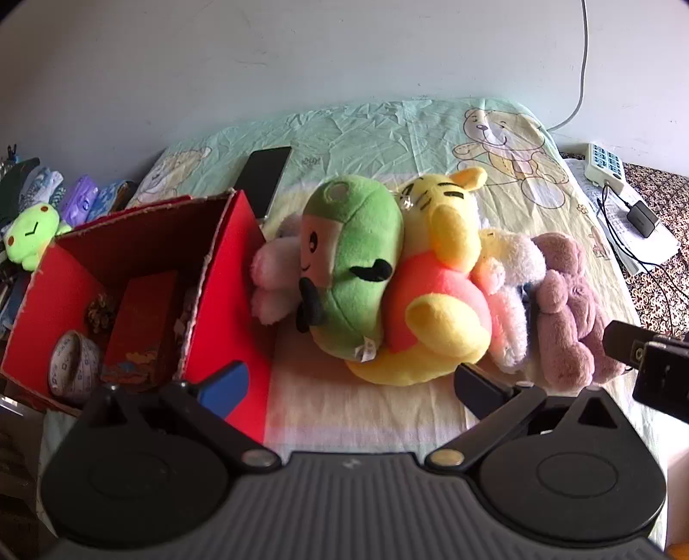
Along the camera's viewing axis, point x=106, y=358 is 27 cm out.
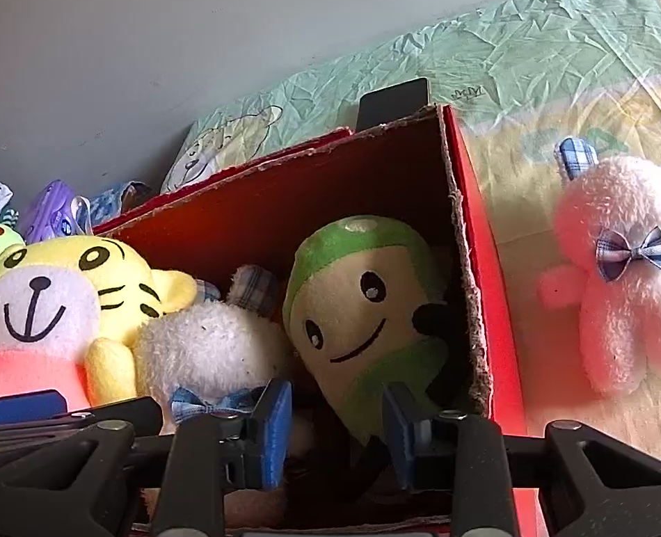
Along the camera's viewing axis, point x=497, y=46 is 48 cm out.
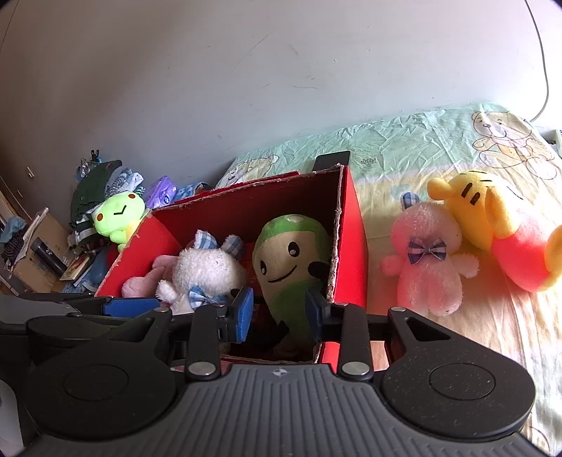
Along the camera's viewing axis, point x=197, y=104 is 63 cm out.
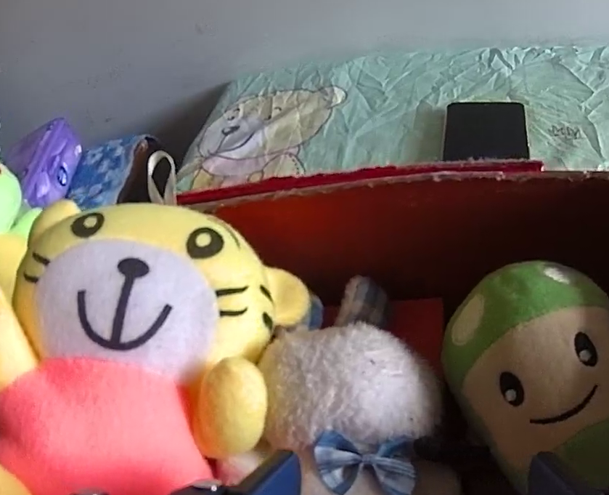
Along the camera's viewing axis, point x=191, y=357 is 20 cm out.
